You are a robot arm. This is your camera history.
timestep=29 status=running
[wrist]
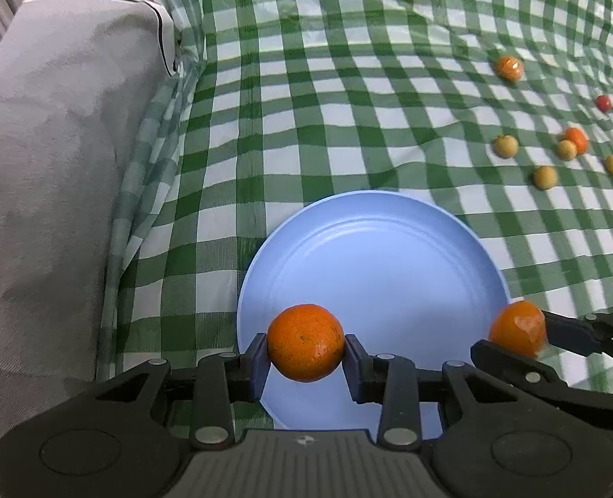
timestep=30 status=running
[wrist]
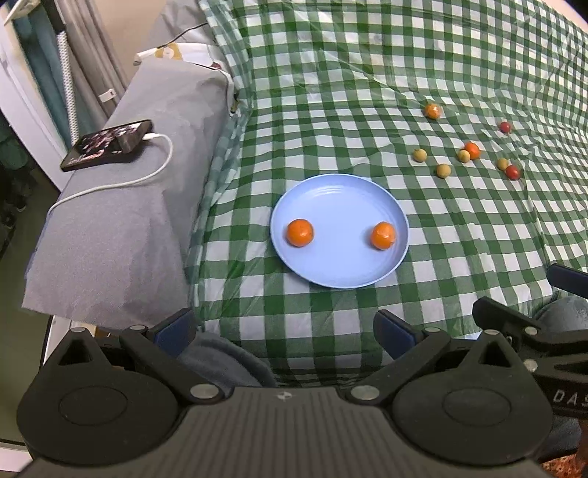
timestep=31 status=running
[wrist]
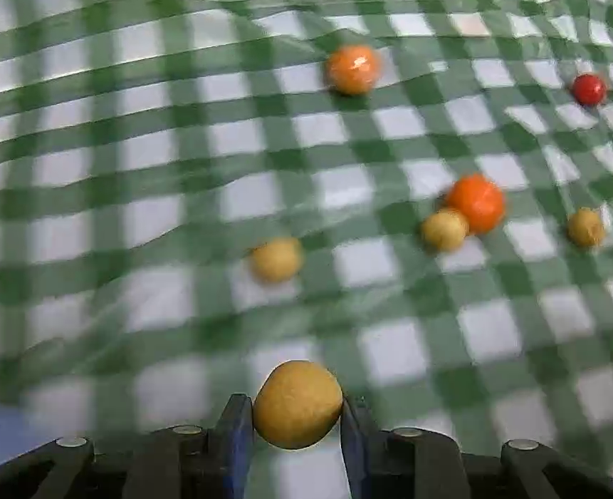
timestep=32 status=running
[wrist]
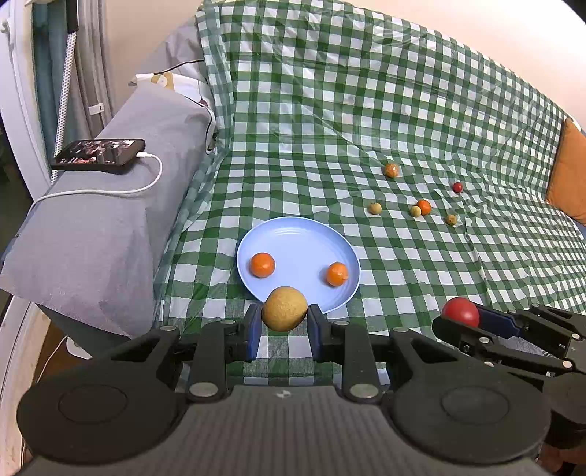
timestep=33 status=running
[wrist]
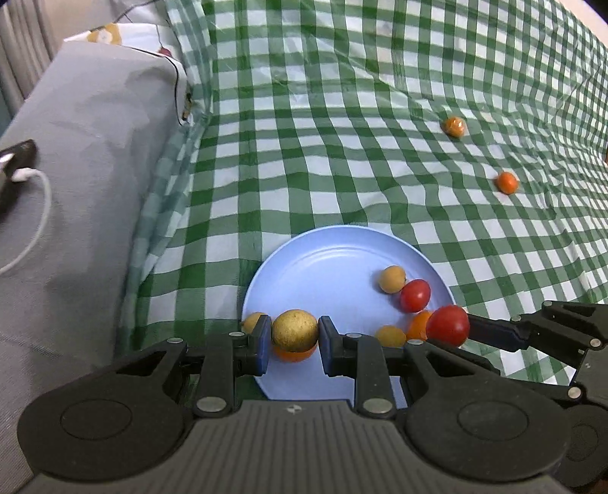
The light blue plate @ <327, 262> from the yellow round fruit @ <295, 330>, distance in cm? roughly 14.2 cm
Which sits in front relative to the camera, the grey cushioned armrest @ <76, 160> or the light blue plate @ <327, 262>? I'd say the grey cushioned armrest.
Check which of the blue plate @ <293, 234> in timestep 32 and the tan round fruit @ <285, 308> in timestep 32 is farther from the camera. My answer is the blue plate.
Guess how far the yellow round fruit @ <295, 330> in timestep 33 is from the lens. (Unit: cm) Close to 14.1 cm.
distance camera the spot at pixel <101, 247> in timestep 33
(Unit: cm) It's about 19.5 cm away.
